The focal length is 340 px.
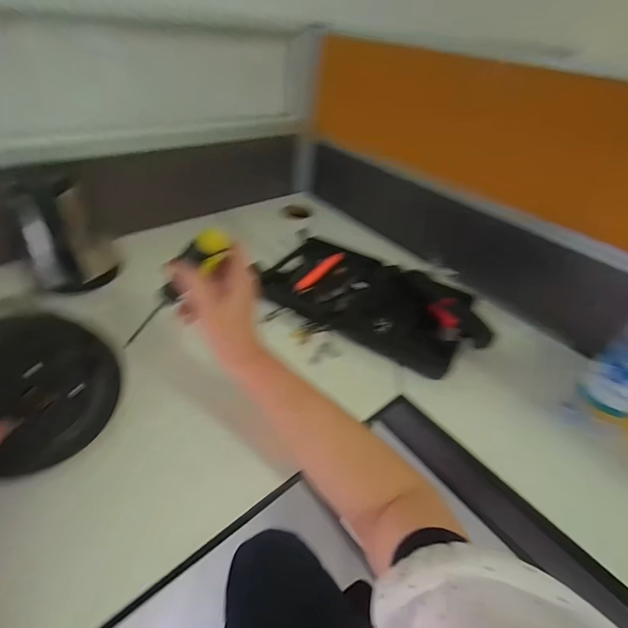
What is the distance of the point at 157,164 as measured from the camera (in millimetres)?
580

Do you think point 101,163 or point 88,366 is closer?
point 88,366

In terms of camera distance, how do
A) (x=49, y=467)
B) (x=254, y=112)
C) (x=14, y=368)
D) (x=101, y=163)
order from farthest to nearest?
(x=254, y=112) → (x=101, y=163) → (x=49, y=467) → (x=14, y=368)

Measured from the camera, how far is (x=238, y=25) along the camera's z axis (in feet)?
2.06

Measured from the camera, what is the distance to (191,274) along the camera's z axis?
302 millimetres

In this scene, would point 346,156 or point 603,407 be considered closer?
point 603,407

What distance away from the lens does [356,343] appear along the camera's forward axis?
515 millimetres

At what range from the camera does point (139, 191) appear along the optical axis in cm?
57.5

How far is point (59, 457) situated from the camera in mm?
337

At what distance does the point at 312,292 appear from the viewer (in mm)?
581

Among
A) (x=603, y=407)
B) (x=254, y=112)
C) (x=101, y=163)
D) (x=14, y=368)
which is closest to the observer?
(x=14, y=368)

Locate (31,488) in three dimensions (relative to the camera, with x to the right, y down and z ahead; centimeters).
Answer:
(-26.6, 16.4, 32.1)

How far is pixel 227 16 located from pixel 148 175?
0.33m

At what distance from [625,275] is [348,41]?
0.63m

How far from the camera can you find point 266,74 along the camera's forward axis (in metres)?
0.69

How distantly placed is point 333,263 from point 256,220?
233 millimetres

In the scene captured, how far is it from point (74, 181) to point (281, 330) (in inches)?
14.27

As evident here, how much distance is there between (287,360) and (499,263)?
1.350 feet

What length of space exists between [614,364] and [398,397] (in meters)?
0.24

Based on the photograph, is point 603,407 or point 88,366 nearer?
point 88,366

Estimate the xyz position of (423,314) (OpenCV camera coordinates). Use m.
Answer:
(0.176, 0.001, 0.551)

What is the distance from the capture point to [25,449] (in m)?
0.31

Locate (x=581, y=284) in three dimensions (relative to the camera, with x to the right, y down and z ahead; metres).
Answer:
(0.366, -0.040, 0.466)
